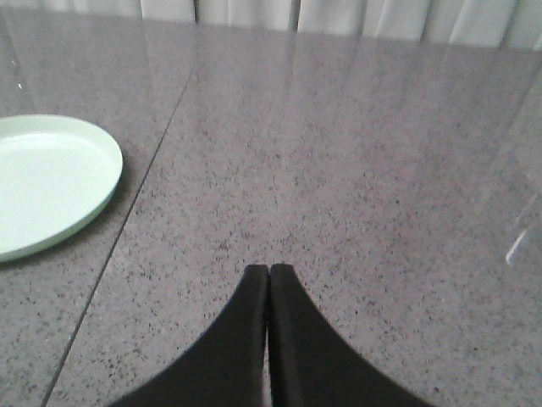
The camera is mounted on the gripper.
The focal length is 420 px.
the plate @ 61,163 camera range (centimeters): 39.6
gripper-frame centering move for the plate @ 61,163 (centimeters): 19.2 left, 4.8 down
